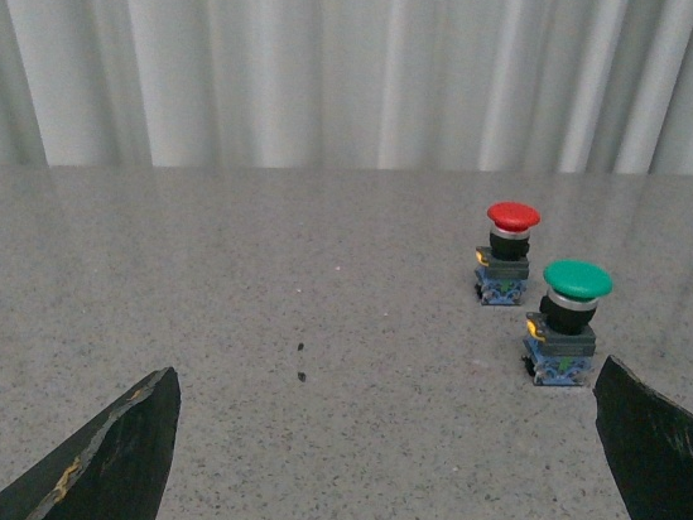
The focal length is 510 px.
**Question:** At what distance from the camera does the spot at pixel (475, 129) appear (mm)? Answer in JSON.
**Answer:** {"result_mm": 696}

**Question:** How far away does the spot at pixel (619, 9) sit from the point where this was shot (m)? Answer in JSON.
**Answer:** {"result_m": 0.619}

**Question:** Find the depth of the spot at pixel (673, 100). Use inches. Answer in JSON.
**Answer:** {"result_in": 27.6}

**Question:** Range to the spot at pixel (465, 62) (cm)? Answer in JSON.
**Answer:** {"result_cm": 66.7}

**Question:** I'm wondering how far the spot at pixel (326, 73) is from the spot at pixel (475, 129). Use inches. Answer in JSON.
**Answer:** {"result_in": 8.5}

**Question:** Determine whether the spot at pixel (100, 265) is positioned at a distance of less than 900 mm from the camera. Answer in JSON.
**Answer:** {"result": true}

